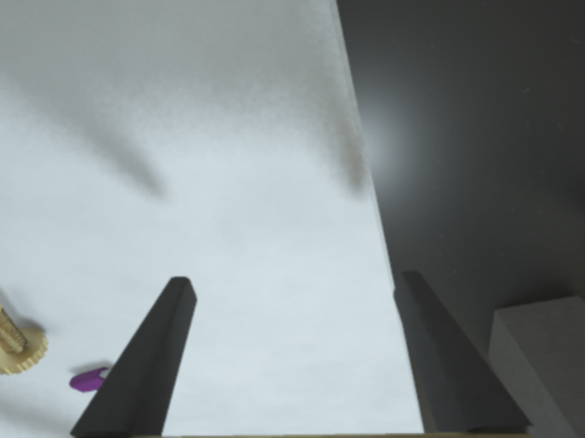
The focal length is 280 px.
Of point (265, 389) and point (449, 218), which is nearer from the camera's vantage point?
point (265, 389)

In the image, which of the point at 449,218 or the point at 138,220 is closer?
the point at 138,220

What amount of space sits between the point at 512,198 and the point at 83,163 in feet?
3.927

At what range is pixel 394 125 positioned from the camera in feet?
2.672

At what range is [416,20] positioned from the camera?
66.1 centimetres

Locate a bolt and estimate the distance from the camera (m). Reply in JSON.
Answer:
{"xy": [10, 341], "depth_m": 0.144}

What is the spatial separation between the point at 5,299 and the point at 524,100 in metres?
1.060

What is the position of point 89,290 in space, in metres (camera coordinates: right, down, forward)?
(-0.104, 0.036, 0.142)

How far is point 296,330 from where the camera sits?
165 millimetres

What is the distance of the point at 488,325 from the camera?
1.456 metres

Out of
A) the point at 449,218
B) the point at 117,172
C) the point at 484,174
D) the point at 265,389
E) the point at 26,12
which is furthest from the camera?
the point at 449,218

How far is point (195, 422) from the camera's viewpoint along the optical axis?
26.7 cm

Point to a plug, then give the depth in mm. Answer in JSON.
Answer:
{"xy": [89, 380], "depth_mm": 190}

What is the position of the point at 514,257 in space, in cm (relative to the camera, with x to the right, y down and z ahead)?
(88.3, 15.3, 115.0)

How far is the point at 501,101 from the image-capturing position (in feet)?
2.546

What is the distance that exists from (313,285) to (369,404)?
0.164m

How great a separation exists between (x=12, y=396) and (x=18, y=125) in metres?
0.267

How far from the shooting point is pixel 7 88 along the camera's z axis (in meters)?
0.082

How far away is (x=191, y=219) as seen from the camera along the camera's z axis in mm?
114
